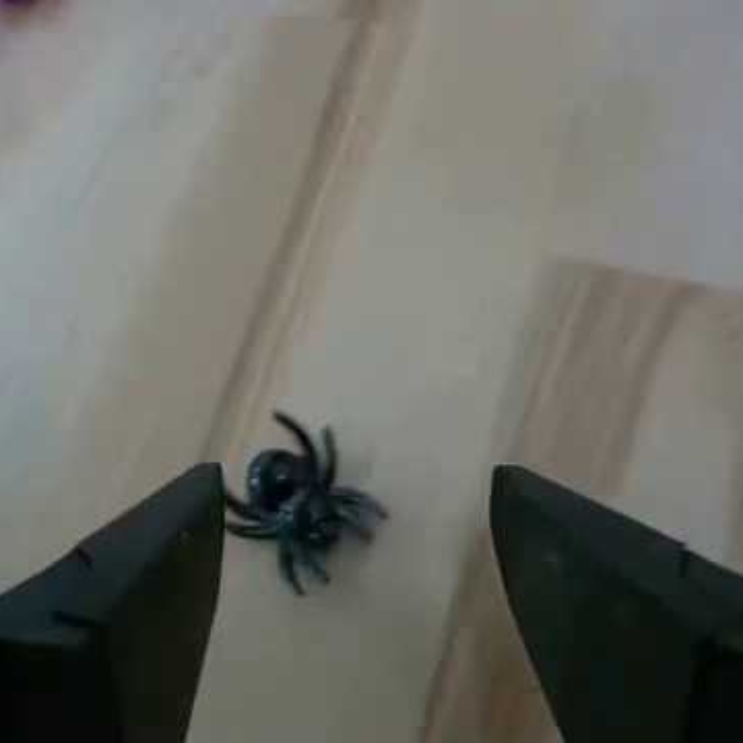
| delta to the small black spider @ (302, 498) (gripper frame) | left: 10 mm, then down: 12 mm, then forward: 20 mm |
